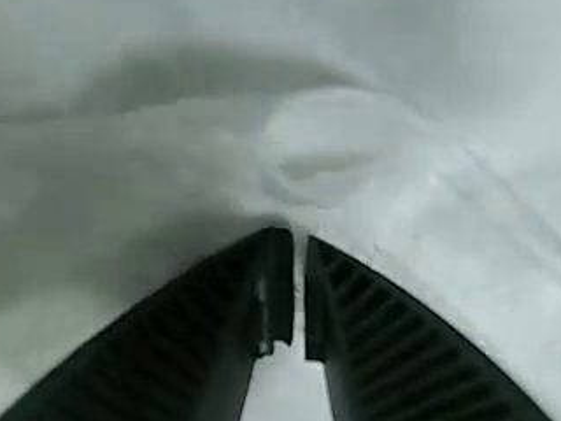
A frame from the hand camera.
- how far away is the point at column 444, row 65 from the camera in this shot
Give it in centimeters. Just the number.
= 12.7
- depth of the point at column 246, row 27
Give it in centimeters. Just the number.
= 12.5
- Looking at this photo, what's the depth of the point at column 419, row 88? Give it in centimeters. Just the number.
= 12.9
